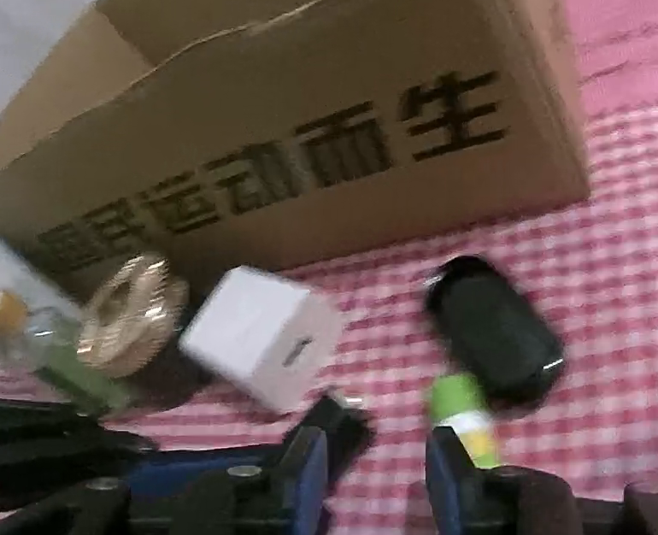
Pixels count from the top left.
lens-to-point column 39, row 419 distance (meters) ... 0.195
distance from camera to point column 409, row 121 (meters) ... 0.204
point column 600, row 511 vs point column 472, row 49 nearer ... point column 600, row 511
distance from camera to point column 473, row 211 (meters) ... 0.234
